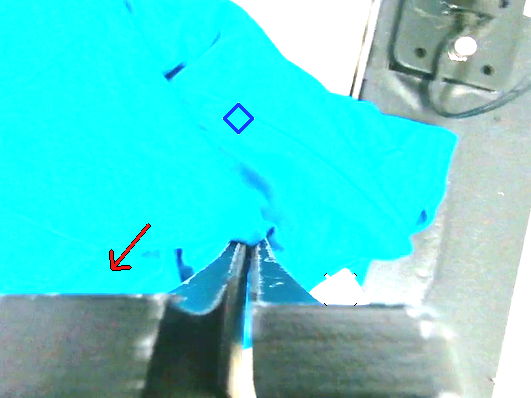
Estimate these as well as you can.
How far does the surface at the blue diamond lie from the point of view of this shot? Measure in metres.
That's 0.165 m.
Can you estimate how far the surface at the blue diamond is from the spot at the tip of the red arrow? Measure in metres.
The distance is about 0.093 m.
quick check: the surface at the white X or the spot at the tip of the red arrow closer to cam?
The spot at the tip of the red arrow is in front.
